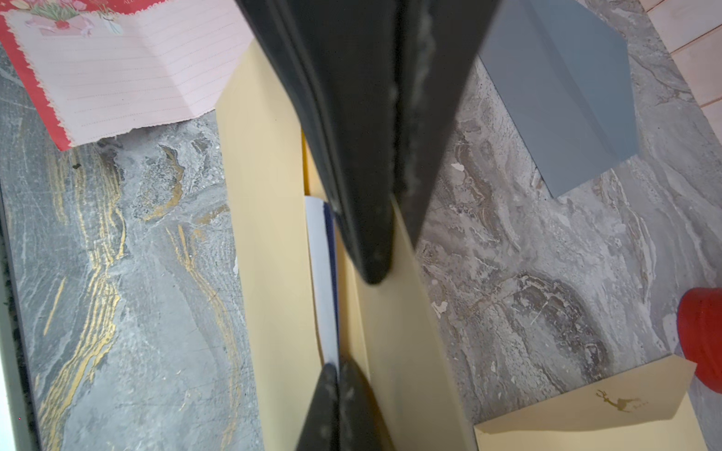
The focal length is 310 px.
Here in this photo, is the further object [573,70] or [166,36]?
[573,70]

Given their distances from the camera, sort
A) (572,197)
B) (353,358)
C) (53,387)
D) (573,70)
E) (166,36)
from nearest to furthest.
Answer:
1. (353,358)
2. (53,387)
3. (166,36)
4. (572,197)
5. (573,70)

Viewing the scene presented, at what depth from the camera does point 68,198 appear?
194 millimetres

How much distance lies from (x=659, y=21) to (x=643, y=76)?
11.3 centimetres

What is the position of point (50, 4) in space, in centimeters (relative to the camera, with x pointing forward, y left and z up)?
(19.4, 21.9, 14.6)

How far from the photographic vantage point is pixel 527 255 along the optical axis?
11.66 inches

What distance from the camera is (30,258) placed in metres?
0.183

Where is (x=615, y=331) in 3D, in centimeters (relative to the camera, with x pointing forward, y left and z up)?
(30.9, -23.4, -9.0)

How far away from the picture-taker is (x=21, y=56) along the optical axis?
17.5cm

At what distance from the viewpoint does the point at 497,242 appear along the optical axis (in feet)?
0.947

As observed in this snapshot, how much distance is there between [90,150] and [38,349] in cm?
12.2

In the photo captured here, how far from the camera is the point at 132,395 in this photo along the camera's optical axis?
188 millimetres

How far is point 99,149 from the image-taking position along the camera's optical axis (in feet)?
0.672

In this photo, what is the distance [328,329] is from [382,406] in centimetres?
2.3

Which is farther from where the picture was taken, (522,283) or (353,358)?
(522,283)

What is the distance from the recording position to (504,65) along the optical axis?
0.336 metres

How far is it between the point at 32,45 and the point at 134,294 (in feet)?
0.544
